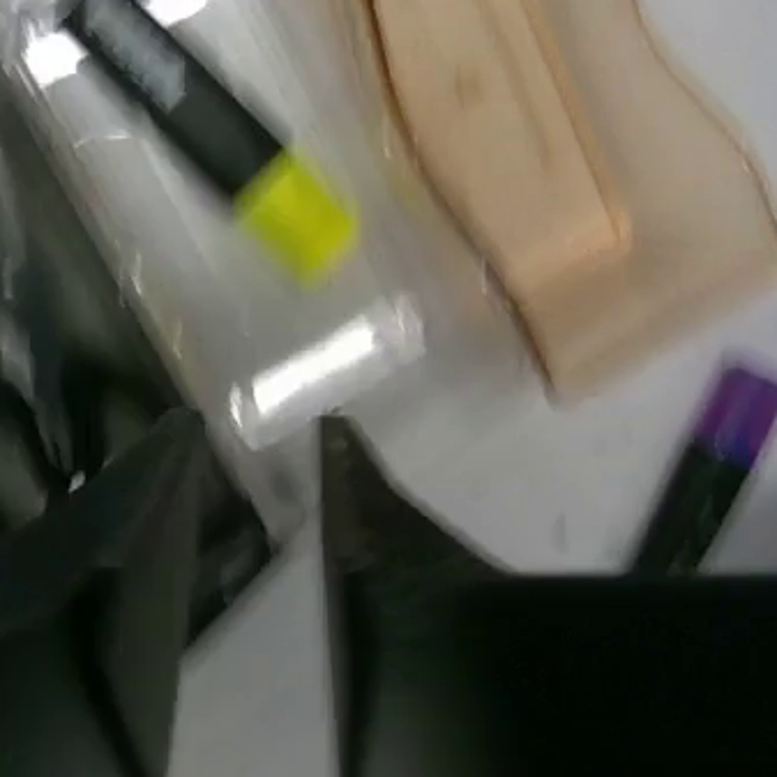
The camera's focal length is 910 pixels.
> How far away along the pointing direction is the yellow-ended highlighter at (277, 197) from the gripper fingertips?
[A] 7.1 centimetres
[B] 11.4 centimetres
B
